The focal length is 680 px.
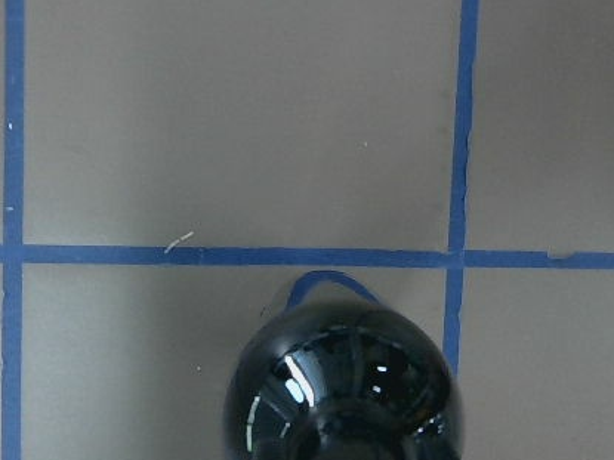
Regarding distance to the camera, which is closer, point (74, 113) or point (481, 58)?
point (74, 113)

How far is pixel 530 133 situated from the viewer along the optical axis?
0.389 metres

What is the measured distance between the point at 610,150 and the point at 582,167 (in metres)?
0.020

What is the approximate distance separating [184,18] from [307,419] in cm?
25.7

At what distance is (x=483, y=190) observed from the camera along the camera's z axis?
0.389 metres

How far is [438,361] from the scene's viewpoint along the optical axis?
201mm

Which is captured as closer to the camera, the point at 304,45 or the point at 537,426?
the point at 304,45

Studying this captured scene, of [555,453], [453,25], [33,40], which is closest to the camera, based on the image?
[33,40]

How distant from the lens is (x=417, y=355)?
0.637 feet

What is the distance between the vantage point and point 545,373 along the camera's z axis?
401mm

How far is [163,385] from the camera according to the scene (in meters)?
0.376

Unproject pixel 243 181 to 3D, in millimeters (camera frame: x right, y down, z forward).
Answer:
(-35, -27, 373)

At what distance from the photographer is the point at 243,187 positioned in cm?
37.3

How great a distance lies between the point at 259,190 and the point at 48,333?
137mm

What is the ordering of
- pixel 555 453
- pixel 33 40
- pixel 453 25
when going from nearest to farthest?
pixel 33 40
pixel 453 25
pixel 555 453

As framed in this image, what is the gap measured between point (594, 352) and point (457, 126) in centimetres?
15.7

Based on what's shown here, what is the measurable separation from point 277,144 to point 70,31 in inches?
4.83

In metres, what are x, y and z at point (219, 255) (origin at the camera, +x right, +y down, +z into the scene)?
(-0.048, 0.014, 0.374)

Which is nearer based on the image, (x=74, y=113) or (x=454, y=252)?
(x=74, y=113)

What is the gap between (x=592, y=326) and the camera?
40.3cm

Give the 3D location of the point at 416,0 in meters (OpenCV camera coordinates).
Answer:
(0.060, -0.126, 0.376)

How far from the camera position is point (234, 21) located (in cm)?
36.6

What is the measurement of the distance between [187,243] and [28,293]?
0.088 meters
